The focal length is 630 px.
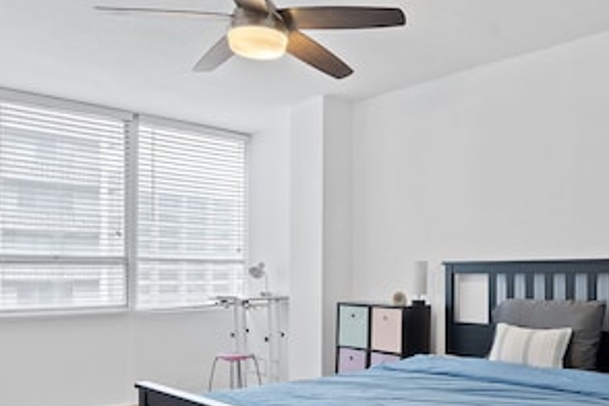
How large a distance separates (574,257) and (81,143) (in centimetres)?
417

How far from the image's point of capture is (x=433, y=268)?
15.2 ft

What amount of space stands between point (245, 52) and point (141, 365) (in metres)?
3.77

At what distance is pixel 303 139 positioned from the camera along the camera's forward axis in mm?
5582

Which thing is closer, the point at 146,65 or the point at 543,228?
the point at 543,228

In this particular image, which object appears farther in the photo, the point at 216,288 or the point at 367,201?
the point at 216,288

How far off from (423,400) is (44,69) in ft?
12.0

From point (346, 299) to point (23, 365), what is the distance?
2.66m

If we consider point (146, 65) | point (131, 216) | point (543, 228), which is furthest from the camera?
point (131, 216)

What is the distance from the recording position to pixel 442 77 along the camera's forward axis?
476 cm

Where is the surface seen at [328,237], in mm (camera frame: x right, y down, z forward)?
(214, 301, 5240)

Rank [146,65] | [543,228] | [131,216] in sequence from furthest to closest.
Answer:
[131,216]
[146,65]
[543,228]

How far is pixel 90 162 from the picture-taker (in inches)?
227

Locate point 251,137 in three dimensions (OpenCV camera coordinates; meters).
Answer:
(-0.53, -0.65, 6.87)

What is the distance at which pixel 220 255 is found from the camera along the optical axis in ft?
21.6

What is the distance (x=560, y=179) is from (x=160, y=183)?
3748 mm

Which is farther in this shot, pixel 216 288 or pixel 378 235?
pixel 216 288

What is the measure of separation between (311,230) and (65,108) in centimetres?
230

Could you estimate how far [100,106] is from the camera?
5.86m

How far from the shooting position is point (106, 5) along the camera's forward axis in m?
3.71

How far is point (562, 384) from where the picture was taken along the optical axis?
2.84 m

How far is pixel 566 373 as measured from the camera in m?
2.95

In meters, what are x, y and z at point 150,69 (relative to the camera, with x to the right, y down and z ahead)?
(-1.08, -0.92, 4.79)
